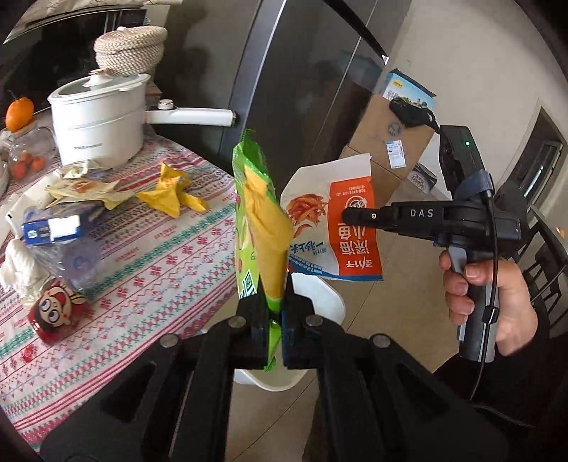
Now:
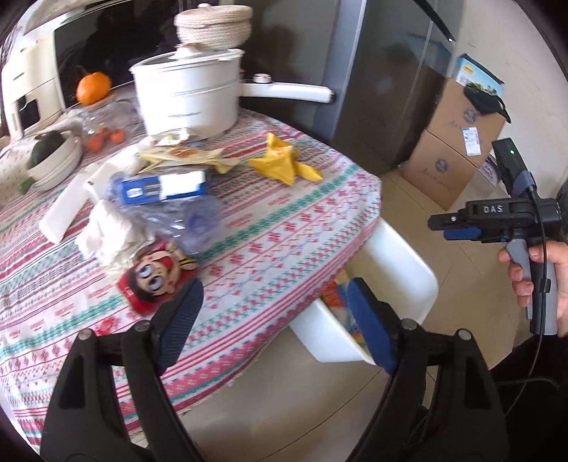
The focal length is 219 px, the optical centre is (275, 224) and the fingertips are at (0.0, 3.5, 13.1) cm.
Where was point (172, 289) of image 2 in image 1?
[68, 321]
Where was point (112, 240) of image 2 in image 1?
[22, 275]
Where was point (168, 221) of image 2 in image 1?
[54, 263]
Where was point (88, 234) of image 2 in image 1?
[5, 269]
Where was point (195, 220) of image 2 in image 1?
[77, 260]
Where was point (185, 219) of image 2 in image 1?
[67, 260]
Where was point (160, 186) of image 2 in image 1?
[49, 228]
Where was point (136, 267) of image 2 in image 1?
[40, 300]
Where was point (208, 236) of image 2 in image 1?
[94, 272]
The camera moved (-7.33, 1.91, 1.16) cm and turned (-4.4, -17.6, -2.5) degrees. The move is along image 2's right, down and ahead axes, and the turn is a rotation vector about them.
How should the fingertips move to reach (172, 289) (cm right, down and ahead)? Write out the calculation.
In image 1: (68, 321)
Lens distortion: too large to triangulate
Estimated depth ≈ 19.2 cm
Right of the camera ≈ -10.1 cm
Down from the camera ≈ 6.4 cm
Offset = (right, down, depth) − fingertips = (-10.1, 6.4, 19.2) − (0.0, 3.5, 13.1) = (-10.1, 2.9, 6.1) cm
Would the fingertips close on that exact spot? no
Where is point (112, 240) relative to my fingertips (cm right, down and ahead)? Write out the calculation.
In image 1: (22, 275)
Lens distortion: too large to triangulate
Estimated depth ≈ 18.4 cm
Right of the camera ≈ -17.3 cm
Down from the camera ≈ 1.7 cm
Offset = (right, down, depth) − fingertips = (-17.3, 1.7, 18.4) − (0.0, 3.5, 13.1) = (-17.3, -1.8, 5.3) cm
Would the fingertips close on that exact spot? no
